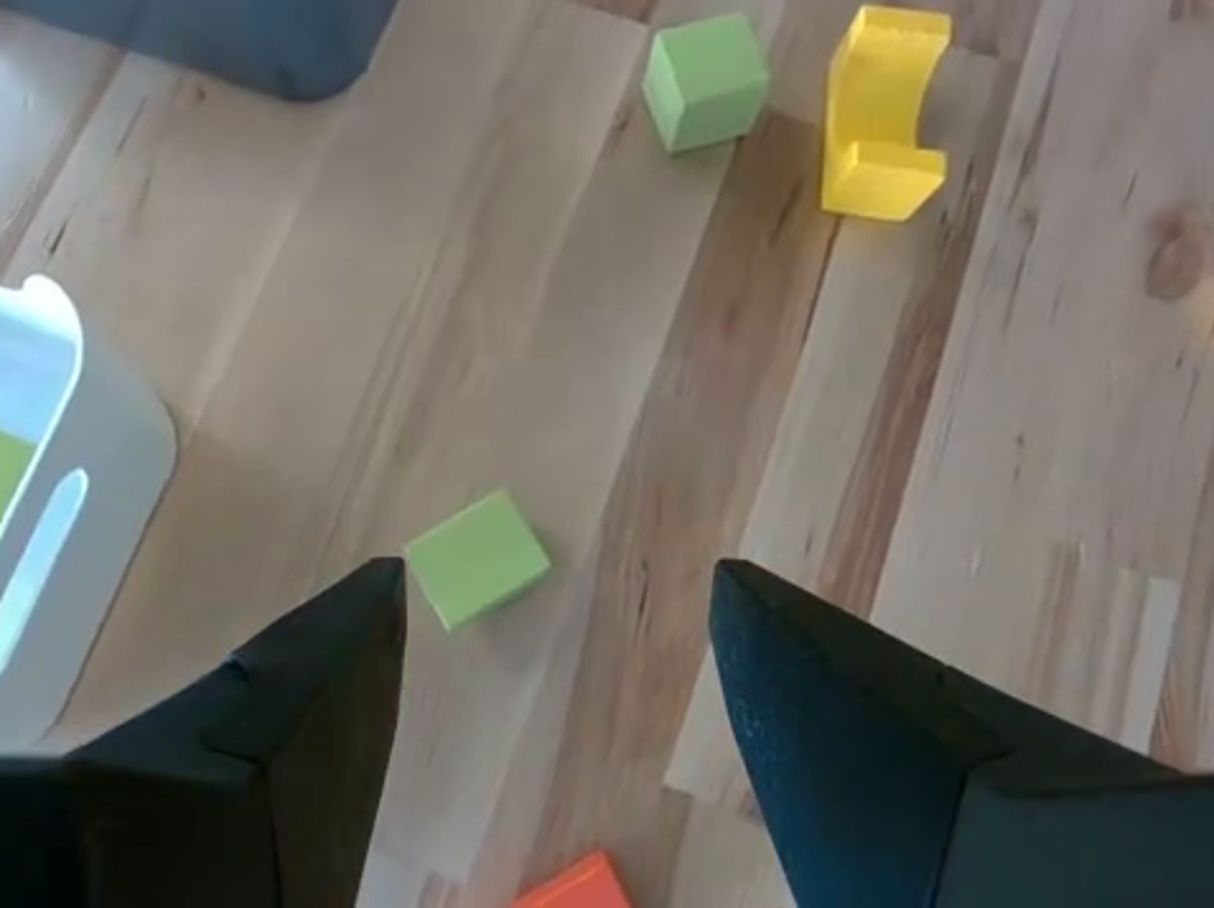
gripper aperture needed for the small light green cube block @ (477,560)? Measure in cm. No need to be exact.
Answer: I'd estimate 4 centimetres.
At what distance from the camera does the small light green cube block @ (477,560) appear? Measure in cm. No need to be exact.
Answer: 25 centimetres, roughly.
distance camera the yellow block @ (884,174)
Measure in cm. No need to be exact.
Answer: It's about 26 centimetres away.
